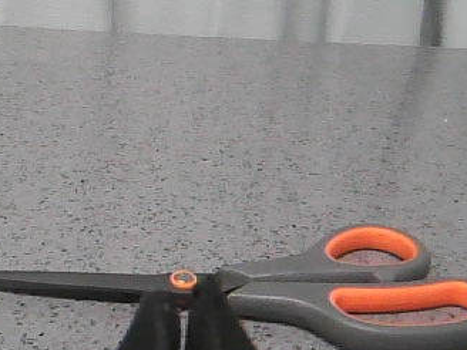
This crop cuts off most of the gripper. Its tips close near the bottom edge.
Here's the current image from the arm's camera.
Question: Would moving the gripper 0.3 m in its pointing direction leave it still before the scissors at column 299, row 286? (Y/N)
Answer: N

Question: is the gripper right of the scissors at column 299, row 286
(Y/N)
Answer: N

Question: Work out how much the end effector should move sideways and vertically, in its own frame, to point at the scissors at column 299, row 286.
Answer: 0.046 m right, then 0.076 m down

